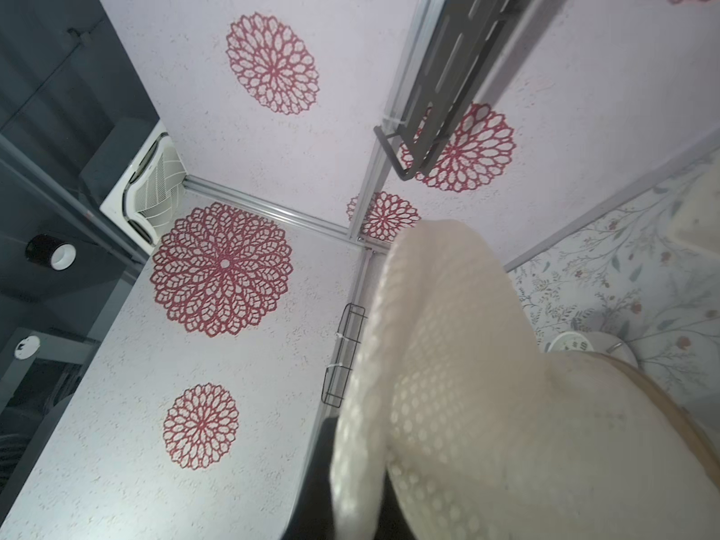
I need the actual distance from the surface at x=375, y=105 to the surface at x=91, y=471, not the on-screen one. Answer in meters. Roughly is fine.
Close to 0.93 metres.
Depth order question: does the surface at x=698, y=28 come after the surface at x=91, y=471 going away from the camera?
Nope.
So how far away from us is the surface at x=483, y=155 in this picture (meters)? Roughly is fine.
Close to 0.59 metres.
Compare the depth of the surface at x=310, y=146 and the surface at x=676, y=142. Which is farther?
Probably the surface at x=310, y=146.
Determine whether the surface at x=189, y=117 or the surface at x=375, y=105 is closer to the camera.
the surface at x=375, y=105
